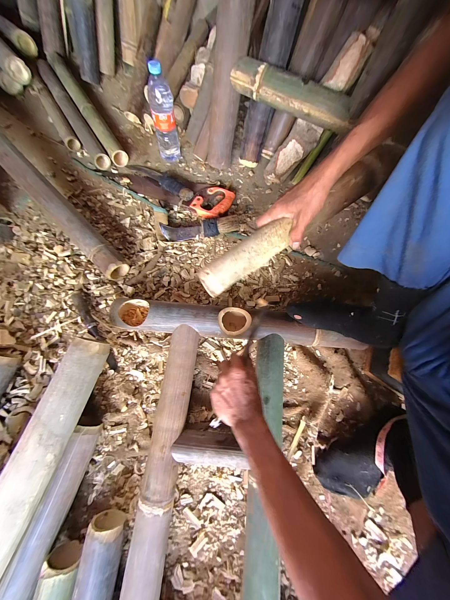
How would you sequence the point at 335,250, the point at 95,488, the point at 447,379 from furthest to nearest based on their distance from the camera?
the point at 335,250 > the point at 95,488 > the point at 447,379

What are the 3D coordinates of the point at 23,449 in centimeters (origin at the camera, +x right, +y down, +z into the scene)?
(-33.9, 25.2, 34.0)

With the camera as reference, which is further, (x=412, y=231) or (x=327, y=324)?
(x=327, y=324)

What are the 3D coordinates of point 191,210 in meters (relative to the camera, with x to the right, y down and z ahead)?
(-0.108, -0.284, 0.641)

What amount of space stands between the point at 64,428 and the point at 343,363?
611 mm

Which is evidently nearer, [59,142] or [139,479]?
[139,479]

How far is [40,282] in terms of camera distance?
57.3 cm

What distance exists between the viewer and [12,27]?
2.478 feet

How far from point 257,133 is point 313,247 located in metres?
0.38

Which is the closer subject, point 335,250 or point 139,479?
point 139,479

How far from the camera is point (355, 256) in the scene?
308 millimetres

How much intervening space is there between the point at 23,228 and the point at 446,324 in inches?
40.36

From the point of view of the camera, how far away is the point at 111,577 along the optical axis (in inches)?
13.94

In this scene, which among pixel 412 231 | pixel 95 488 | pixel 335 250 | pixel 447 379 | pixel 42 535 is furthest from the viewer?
pixel 335 250

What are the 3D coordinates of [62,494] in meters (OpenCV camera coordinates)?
(-0.314, 0.375, 0.390)

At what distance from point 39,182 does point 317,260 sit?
0.83m

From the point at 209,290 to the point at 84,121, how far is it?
2.668 feet

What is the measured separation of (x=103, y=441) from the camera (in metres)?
0.46

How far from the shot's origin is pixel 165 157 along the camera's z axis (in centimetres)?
69.7

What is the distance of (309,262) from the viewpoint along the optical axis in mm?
607

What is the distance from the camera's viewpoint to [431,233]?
0.704 feet

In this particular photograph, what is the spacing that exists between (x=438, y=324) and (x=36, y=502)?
0.70 meters

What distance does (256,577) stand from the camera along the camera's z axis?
0.34 m
